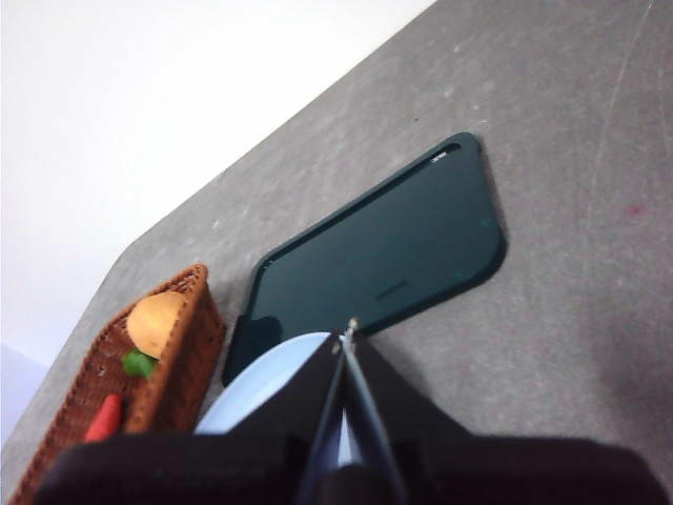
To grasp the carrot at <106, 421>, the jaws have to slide left.
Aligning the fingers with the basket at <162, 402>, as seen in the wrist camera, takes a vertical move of 0.17 meters down.
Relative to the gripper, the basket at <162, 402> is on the left.
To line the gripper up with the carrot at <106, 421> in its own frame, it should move 0.23 meters left and 0.24 meters down.
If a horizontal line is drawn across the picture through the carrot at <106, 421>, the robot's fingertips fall above it.
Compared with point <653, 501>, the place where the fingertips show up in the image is higher.
